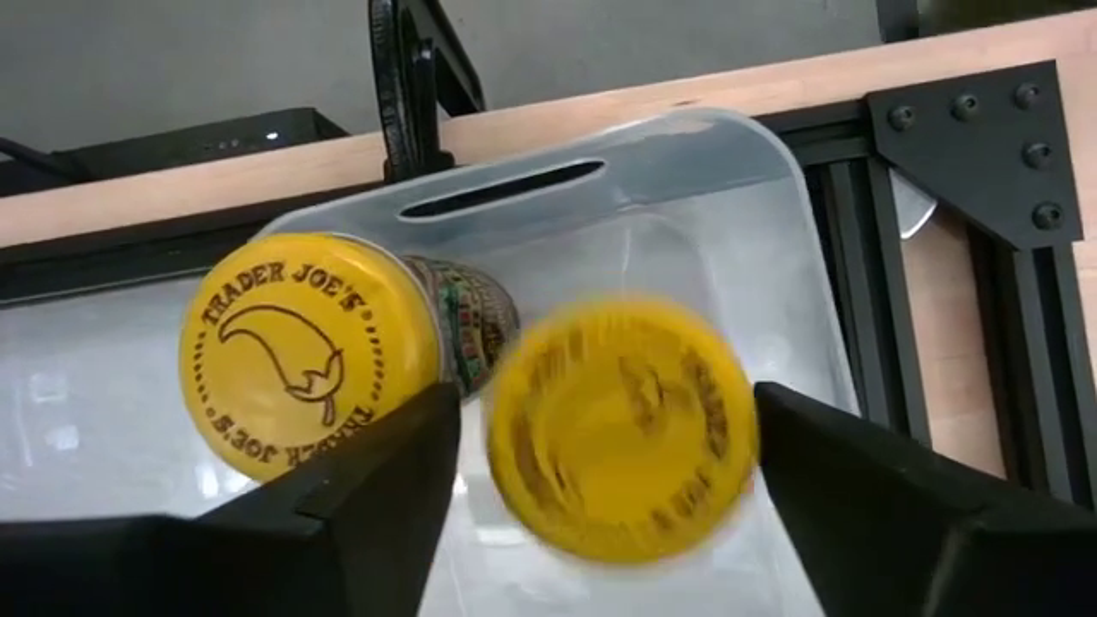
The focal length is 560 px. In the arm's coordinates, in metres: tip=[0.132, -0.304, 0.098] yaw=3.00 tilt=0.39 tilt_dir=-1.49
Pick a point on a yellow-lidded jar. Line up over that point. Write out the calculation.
Yellow-lidded jar: pixel (623, 422)
Where the gripper would land: (611, 406)
Offset right in the picture ≈ 0.001 m
Offset up in the picture ≈ -0.002 m
Picture right, in the arm's axes = (cos(yaw), sin(yaw)) = (cos(3.00), sin(3.00)) = (-0.990, 0.141)
Picture up, in the arm's axes = (-sin(yaw), cos(yaw)) = (-0.141, -0.990)
Move = offset right × picture right + offset up × picture up = 0.001 × (-0.990, 0.141) + (-0.002) × (-0.141, -0.990) = (-0.001, 0.002) m
Target = tip + move = (0.132, -0.304) + (-0.001, 0.002) = (0.131, -0.302) m
Length of the move = √((-0.001)² + 0.002²) = 0.002 m
Lined up already (within 0.02 m)? 0.002 < 0.02, so yes
